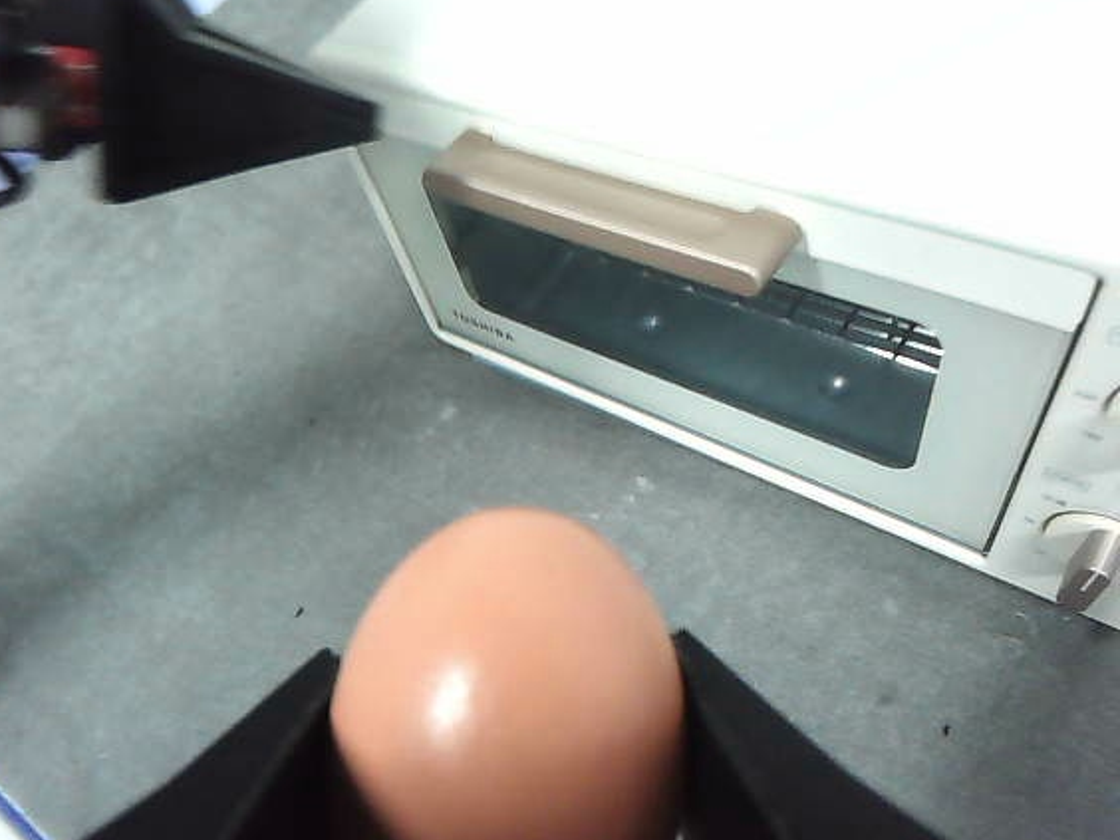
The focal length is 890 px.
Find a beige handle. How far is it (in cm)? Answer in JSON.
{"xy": [711, 245], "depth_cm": 28.0}
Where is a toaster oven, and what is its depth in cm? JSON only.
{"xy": [942, 414], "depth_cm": 31.3}
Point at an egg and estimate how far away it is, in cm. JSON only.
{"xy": [509, 698], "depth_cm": 8.8}
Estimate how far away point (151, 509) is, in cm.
52.5
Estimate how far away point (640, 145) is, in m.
0.29
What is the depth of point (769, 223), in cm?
28.1
